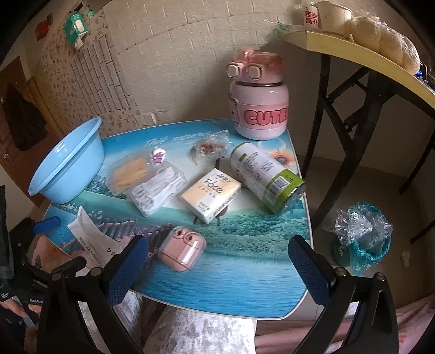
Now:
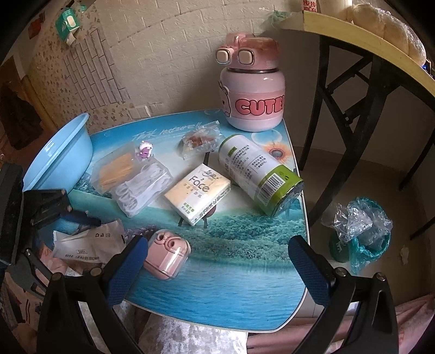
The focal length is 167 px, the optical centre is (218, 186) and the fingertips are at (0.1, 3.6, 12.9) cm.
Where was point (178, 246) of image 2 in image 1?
[195, 240]
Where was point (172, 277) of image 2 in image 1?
[189, 268]
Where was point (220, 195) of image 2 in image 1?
[232, 196]
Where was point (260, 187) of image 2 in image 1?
[268, 188]
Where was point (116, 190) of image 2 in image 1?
[132, 191]
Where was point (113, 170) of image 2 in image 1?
[127, 173]
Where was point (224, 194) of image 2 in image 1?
[235, 195]
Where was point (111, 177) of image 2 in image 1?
[125, 180]
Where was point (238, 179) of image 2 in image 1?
[248, 182]
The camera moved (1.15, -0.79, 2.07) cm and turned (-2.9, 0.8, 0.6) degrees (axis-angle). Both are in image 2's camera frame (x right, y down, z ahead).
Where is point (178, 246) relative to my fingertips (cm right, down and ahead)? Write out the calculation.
Same point in image 1: (195, 240)
Lens distortion: too large to triangulate
Estimated depth ≈ 13.6 cm
Right of the camera ≈ -3.4 cm
Down from the camera ≈ 5.2 cm
Offset = (right, down, depth) - fingertips = (-3.4, 5.2, 13.6) - (0.1, 3.6, 12.9) = (-3.5, 1.6, 0.7) cm
Between the fingers? maybe
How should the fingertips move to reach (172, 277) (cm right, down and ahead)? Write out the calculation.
Same point in image 1: (189, 268)
Lens distortion: too large to triangulate
Estimated depth ≈ 12.5 cm
Right of the camera ≈ -3.9 cm
Down from the camera ≈ 7.8 cm
Offset = (right, down, depth) - fingertips = (-3.9, 7.8, 12.5) - (0.1, 3.6, 12.9) = (-4.0, 4.2, -0.4) cm
Between the fingers? no
